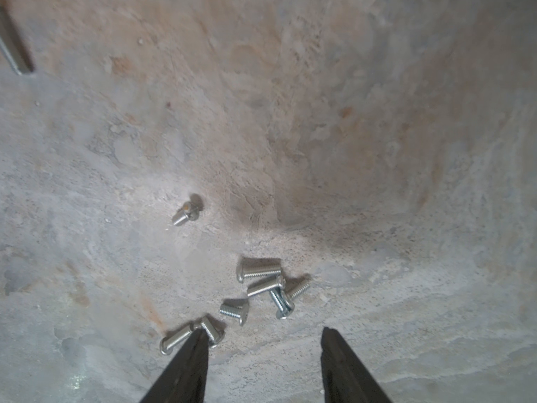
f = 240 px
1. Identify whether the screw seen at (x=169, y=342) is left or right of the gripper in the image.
left
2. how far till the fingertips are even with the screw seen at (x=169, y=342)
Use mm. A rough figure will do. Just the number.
32
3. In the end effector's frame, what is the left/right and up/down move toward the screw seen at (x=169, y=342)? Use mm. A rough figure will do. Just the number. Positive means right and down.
(-59, 48)
